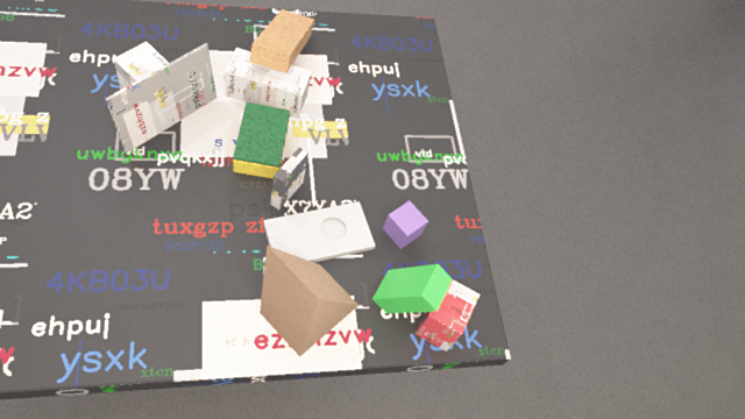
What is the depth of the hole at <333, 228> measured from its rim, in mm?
7
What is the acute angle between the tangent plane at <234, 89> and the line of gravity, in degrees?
0
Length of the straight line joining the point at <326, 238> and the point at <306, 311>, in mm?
185
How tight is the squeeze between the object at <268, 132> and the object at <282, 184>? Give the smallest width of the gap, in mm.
14
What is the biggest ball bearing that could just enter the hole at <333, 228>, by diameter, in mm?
32
